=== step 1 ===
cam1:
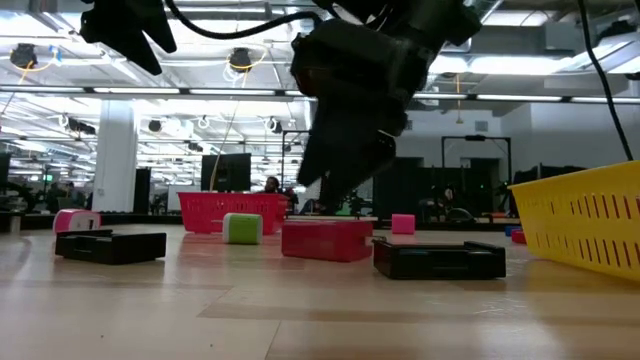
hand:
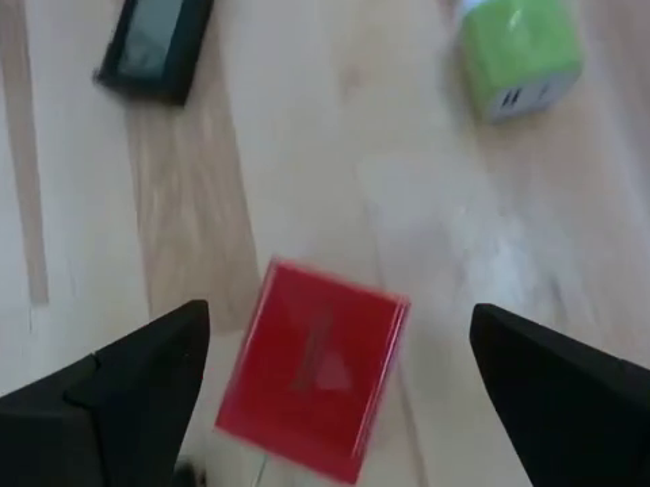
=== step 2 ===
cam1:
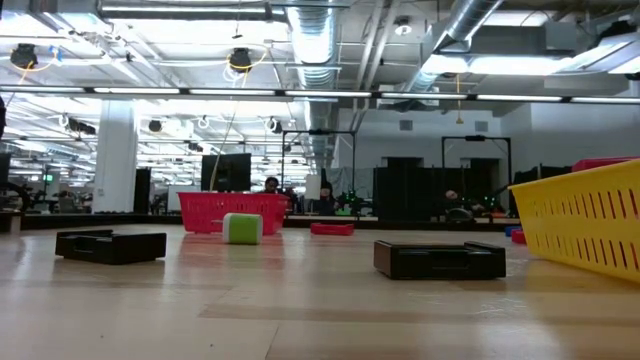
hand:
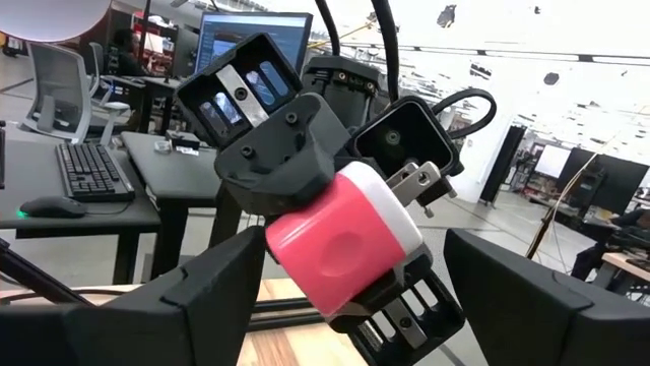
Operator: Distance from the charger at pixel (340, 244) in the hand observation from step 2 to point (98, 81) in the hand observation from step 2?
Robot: Approximately 377.3 cm
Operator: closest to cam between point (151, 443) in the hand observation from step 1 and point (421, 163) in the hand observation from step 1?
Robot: Point (151, 443) in the hand observation from step 1
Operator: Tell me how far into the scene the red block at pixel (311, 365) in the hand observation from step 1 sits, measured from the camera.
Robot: Approximately 12.5 cm
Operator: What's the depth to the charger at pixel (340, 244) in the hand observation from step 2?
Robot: Approximately 8.6 cm
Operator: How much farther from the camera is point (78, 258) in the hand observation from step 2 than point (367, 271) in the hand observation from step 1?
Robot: 187.0 cm
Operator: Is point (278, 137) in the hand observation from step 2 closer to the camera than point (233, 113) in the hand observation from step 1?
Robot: Yes
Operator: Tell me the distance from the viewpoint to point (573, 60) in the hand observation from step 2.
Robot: Approximately 427.0 cm
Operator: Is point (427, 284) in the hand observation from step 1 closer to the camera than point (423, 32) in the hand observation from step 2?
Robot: Yes
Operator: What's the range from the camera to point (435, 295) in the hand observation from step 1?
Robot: Approximately 15.3 cm
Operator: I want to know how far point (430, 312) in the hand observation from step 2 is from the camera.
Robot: Approximately 18.0 cm
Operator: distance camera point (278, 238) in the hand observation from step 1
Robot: Approximately 16.5 cm
